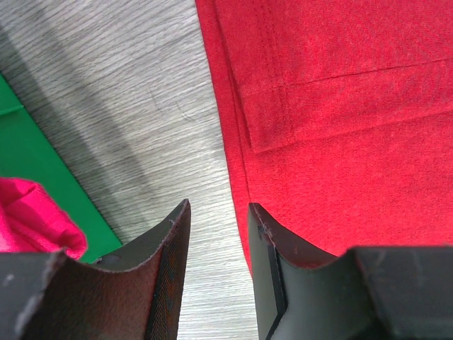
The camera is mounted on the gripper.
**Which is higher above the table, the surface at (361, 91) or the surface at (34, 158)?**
surface at (34, 158)

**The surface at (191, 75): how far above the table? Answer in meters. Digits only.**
0.000

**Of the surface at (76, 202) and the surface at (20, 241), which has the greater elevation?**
surface at (20, 241)

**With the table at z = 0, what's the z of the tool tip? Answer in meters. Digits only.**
0.037

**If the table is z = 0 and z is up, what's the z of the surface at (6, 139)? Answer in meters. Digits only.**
0.032

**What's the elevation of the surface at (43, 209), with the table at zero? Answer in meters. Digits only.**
0.060

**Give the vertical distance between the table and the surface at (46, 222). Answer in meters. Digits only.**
0.061

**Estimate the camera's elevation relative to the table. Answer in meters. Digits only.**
0.158

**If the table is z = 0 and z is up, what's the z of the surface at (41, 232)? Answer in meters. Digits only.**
0.066

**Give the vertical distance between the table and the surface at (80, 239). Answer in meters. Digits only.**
0.056

